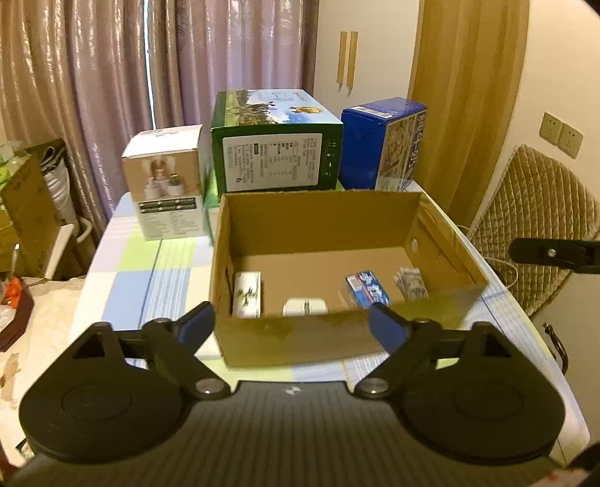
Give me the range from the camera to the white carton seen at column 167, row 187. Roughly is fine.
around 442 millimeters

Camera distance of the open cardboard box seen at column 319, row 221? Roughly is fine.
around 456 millimeters

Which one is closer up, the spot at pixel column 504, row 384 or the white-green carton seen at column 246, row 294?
the spot at pixel column 504, row 384

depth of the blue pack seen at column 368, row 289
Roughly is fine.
around 408 millimeters

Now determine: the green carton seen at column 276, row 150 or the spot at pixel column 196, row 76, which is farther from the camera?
the spot at pixel column 196, row 76

